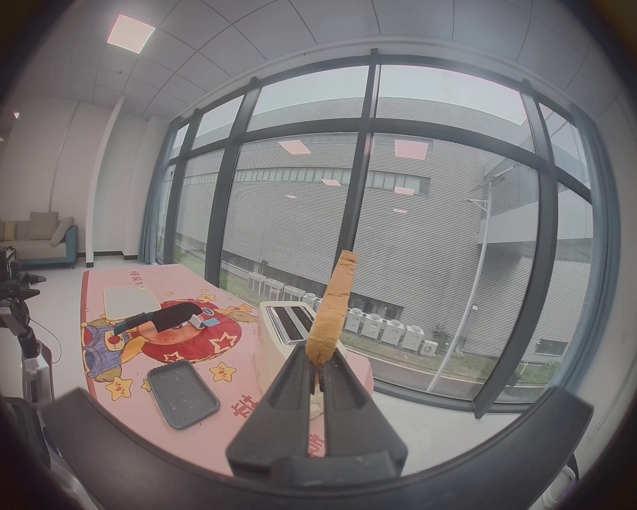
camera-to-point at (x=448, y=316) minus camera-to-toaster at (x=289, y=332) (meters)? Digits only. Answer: 0.66
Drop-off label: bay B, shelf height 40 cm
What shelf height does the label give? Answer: The label gives a shelf height of 40 cm.
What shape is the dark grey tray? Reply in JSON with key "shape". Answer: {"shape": "rounded rectangle"}
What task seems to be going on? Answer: Handling a bread-like slice near a toaster
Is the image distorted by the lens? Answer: Yes, it has strong fisheye distortion with dark corners.
